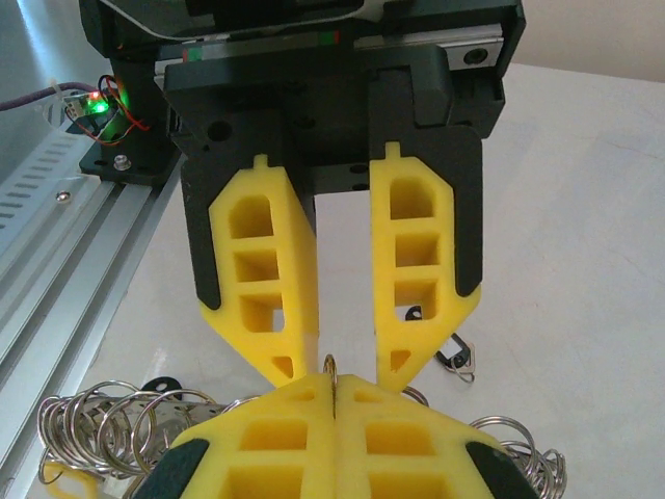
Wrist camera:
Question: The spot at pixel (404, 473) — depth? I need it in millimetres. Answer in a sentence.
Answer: Measured from the camera, the spot at pixel (404, 473) is 59 millimetres away.

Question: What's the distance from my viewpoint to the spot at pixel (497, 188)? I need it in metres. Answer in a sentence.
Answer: The spot at pixel (497, 188) is at a depth of 0.375 metres.

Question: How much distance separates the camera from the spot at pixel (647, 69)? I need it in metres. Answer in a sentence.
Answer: The spot at pixel (647, 69) lies at roughly 0.634 metres from the camera.

